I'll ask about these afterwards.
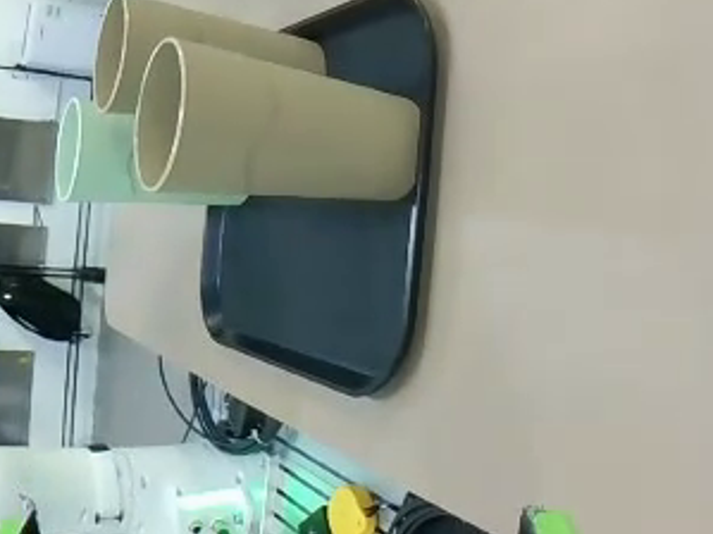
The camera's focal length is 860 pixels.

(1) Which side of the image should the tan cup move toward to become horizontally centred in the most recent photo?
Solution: right
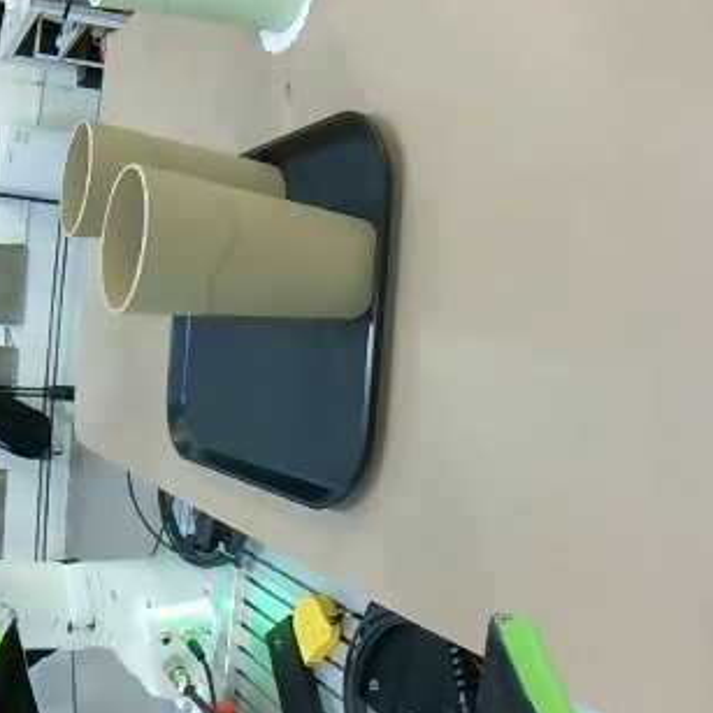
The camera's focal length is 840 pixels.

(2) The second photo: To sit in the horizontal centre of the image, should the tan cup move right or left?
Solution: right
